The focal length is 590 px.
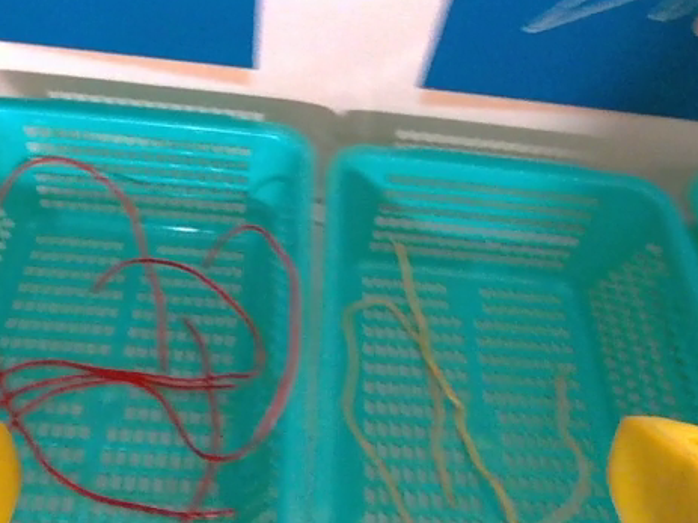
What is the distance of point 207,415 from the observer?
412 mm

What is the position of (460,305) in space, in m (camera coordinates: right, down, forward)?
(0.090, 0.035, 0.494)

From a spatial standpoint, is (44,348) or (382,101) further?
(382,101)

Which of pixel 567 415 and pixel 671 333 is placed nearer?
pixel 671 333

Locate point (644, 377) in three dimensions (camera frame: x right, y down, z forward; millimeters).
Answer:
(208, 81, 438)

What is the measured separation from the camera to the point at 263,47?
1.368 ft

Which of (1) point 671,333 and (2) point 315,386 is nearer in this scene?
(2) point 315,386

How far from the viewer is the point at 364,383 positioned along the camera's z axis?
17.40 inches

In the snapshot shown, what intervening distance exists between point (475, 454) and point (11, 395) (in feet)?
1.056

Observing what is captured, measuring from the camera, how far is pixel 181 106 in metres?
0.462

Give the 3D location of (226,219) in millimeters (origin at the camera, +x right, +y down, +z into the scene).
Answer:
(-101, -35, 485)

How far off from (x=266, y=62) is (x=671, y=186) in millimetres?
374

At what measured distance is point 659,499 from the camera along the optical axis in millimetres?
87

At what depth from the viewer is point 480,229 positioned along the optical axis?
0.486m

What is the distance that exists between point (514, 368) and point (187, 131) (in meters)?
0.306

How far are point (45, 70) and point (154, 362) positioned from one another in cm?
23.8

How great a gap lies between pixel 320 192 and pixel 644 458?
331 mm

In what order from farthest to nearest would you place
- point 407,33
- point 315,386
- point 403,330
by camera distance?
point 403,330 → point 407,33 → point 315,386

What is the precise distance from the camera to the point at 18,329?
0.418 m

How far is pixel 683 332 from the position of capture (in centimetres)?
41.5

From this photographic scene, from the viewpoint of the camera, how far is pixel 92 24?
15.64 inches

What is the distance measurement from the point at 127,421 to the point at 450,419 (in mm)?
227

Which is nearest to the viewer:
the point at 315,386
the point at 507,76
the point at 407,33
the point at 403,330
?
the point at 315,386
